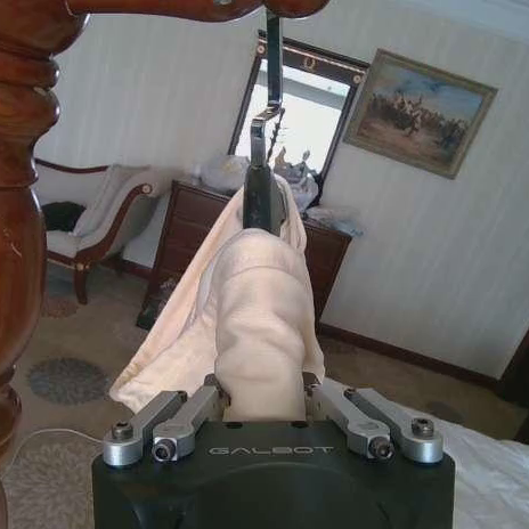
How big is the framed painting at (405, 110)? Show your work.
True size ≈ 81.4 cm
Edge pixels: (360, 95), (475, 134)
Size in pixels = √((475 − 360)² + (134 − 95)²) = 121 px
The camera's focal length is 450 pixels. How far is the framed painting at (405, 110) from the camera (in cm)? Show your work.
Depth = focal length × true size / size in pixels = 450 × 81.4 / 121 = 302.7 cm
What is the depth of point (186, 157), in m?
3.26
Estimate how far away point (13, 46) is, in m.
0.21
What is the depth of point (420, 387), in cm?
319.3
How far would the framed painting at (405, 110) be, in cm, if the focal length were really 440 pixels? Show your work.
Depth = focal length × true size / size in pixels = 440 × 81.4 / 121 = 296.0 cm
